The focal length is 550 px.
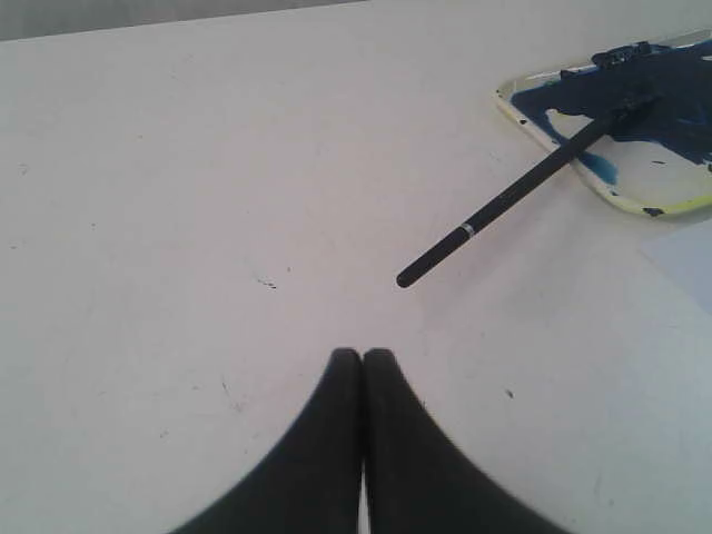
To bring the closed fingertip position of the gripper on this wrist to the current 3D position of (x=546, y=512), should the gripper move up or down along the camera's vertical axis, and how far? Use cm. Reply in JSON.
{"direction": "down", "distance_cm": 8.0}

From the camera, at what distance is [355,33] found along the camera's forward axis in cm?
59.0

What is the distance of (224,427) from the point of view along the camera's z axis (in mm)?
270

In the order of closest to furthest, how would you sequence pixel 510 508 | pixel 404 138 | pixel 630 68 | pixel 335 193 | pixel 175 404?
pixel 510 508
pixel 175 404
pixel 335 193
pixel 404 138
pixel 630 68

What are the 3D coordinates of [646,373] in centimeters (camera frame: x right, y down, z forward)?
(14.3, 6.4, 27.1)

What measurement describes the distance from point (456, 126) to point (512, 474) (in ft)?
0.914

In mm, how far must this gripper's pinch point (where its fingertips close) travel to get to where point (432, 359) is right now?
176

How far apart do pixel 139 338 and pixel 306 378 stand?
99 mm

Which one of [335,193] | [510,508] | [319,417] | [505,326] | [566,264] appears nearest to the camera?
[510,508]

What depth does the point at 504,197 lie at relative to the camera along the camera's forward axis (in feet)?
1.074

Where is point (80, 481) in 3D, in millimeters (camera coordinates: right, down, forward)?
(-124, 108, 250)

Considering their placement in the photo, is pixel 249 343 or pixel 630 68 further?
pixel 630 68

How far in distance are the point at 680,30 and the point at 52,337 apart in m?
0.591

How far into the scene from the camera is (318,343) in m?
0.301

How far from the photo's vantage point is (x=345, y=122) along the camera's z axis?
459 millimetres

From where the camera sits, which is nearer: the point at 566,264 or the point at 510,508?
the point at 510,508

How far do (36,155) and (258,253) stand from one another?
24.5 cm

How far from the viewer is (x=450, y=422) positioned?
262 millimetres

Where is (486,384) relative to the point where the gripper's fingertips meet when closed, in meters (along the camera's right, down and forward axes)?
(0.065, 0.039, 0.156)

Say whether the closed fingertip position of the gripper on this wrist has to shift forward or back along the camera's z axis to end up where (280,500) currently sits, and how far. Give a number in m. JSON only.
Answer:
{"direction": "back", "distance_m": 0.054}

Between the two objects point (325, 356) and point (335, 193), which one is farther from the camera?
point (335, 193)

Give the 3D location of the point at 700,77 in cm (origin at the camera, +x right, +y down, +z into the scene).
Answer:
(28.7, -13.7, 45.8)

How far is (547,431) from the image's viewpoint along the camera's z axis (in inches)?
10.01

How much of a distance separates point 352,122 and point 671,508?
1.113 feet

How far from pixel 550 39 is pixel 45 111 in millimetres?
488

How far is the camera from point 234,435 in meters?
0.267

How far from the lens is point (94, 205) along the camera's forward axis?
1.321ft
